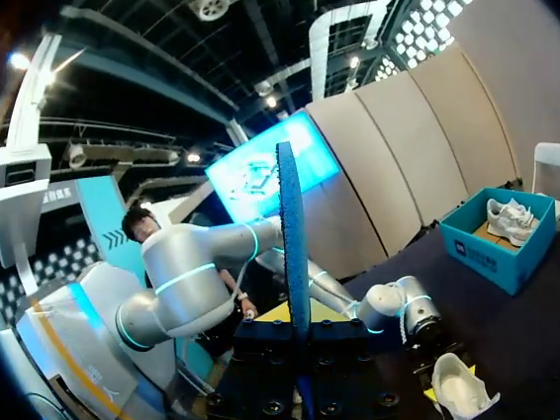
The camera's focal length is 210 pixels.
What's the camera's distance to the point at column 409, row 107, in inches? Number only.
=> 70.6
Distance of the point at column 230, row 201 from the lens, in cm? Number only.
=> 183.9
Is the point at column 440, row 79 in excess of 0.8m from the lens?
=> Yes
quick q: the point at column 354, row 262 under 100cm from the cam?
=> No
